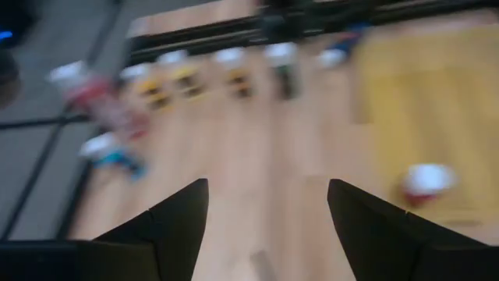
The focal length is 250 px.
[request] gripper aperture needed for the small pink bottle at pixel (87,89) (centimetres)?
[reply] Around 6.0 cm across.
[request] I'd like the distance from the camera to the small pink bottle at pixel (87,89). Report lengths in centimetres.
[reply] Depth: 37.1 cm.
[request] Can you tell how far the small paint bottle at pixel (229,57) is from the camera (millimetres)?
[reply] Around 380 mm.
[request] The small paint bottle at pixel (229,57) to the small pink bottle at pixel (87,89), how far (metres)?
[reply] Approximately 0.216 m.
